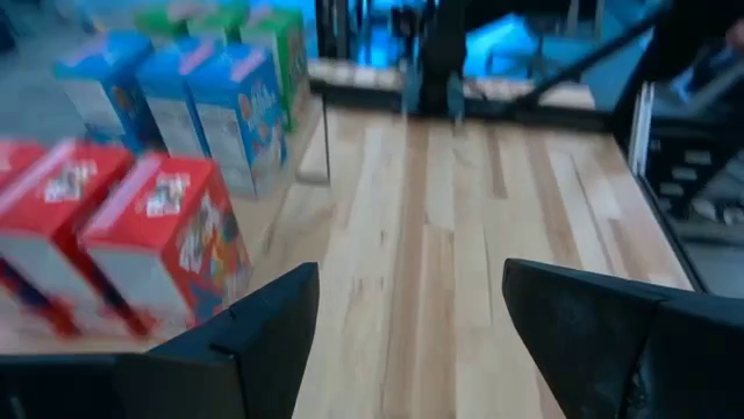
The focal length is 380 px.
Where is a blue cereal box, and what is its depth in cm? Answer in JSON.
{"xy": [234, 85], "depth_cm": 29.1}
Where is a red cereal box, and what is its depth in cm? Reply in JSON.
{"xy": [50, 201], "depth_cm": 19.3}
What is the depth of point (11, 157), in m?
0.21
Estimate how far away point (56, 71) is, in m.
0.30
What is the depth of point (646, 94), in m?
0.67
